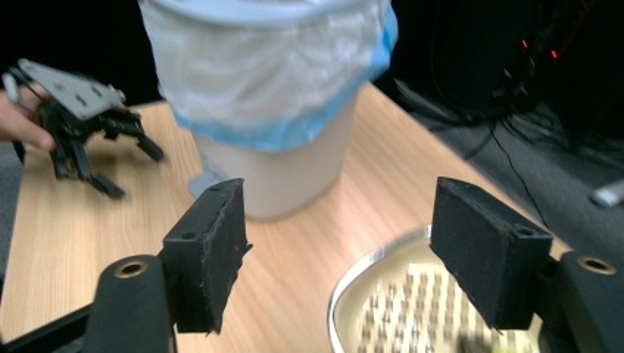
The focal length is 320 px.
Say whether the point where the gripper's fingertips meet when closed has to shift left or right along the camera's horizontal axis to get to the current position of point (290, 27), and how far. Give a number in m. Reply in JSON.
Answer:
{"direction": "left", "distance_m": 0.024}

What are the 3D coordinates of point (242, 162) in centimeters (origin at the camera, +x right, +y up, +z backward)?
(-7.1, 1.4, -32.7)

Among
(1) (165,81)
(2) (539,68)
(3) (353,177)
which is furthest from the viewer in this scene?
(2) (539,68)

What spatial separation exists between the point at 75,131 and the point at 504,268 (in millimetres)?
451

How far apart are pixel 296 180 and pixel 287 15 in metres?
0.181

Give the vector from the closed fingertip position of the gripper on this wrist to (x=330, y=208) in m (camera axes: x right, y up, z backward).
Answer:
(0.016, -0.035, -0.308)

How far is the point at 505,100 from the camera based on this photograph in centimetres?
173.0

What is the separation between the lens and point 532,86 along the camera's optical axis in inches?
69.50

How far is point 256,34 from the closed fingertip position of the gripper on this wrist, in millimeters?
166

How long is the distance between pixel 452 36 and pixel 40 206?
1605mm

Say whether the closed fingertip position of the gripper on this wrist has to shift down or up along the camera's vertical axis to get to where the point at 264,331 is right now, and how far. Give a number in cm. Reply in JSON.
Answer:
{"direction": "down", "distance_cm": 14.3}

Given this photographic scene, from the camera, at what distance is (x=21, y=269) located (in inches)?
13.19

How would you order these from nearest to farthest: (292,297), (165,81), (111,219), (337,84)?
(337,84)
(165,81)
(292,297)
(111,219)

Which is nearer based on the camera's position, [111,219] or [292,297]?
[292,297]

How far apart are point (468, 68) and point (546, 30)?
50.1 cm

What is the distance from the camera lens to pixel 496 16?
4.350ft

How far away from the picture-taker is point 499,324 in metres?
0.073

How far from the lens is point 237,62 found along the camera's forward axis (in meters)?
0.244

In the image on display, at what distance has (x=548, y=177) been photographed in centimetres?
148.6

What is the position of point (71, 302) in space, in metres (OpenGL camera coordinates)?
(-0.239, -0.125, -0.315)

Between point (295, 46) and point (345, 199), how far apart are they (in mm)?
240

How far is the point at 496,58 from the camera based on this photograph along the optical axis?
1.427m

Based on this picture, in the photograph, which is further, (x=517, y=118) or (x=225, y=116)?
(x=517, y=118)

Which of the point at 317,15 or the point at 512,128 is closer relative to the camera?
the point at 317,15

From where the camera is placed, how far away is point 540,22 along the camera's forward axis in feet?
5.104

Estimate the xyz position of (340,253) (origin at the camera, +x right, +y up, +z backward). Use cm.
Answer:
(3.4, -9.0, -37.3)

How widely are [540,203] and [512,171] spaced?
0.201 metres
